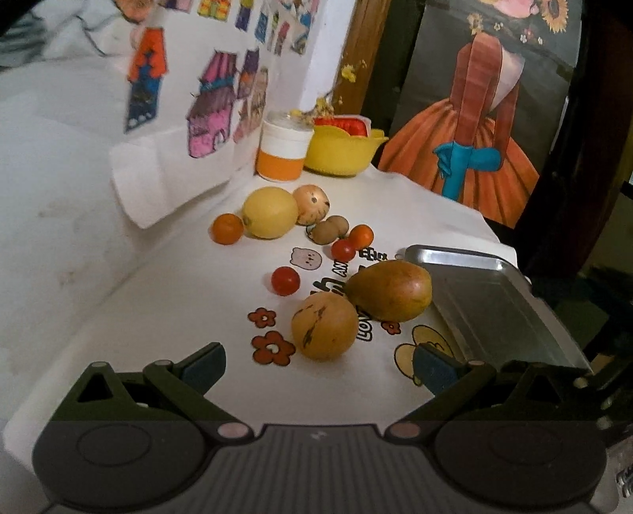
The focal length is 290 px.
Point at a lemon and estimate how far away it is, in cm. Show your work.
Pixel: (269, 211)
Edges: (270, 186), (270, 238)
Span in the image = 238 - 186 = 52 px
Actual span ≈ 5.5 cm
Depth = focal length × actual span / span in the image = 290 × 5.5 / 52 = 30.7 cm
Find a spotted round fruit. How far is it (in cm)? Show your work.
Pixel: (326, 320)
Edges: (325, 291), (325, 359)
Span in the image = 359 - 291 = 68 px
Actual span ≈ 4.7 cm
Depth = focal length × actual span / span in the image = 290 × 4.7 / 68 = 20.0 cm
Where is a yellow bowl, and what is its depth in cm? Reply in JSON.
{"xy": [335, 152], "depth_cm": 50.1}
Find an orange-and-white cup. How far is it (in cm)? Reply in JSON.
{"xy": [287, 138], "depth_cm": 42.2}
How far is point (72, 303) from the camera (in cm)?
15.1
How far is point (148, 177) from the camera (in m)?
0.20
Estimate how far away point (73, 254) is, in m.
0.15
